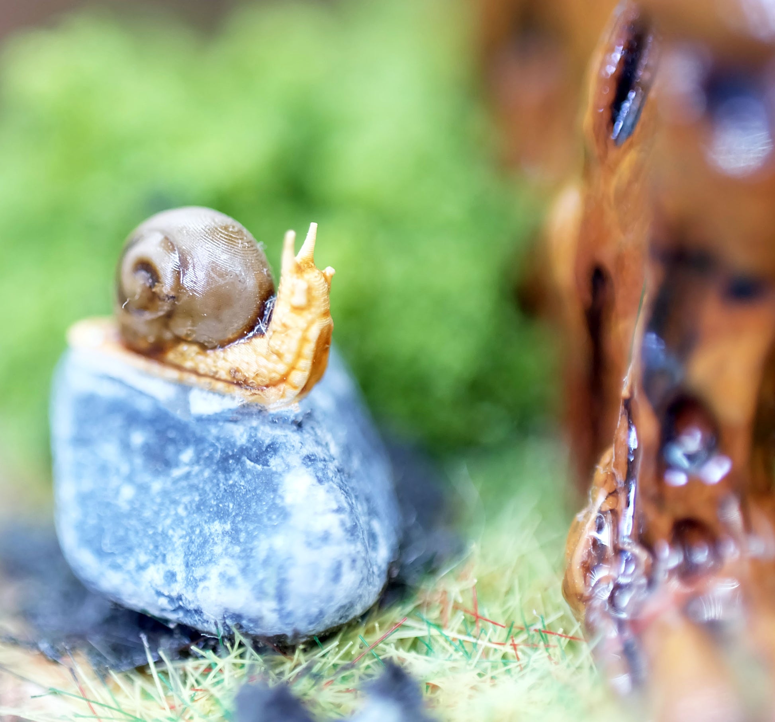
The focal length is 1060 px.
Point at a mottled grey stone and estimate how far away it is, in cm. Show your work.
Location: (222, 498)
Edges: (54, 449), (395, 551)
Size in pixels = sqrt((395 - 54)**2 + (551 - 449)**2) = 356 px
True size ~ 1.4 cm
Depth = focal length * true size / size in pixels = 1060 * 1.4 / 356 = 4.2 cm
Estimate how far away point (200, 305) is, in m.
0.042
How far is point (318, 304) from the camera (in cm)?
4.0
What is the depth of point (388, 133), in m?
0.060
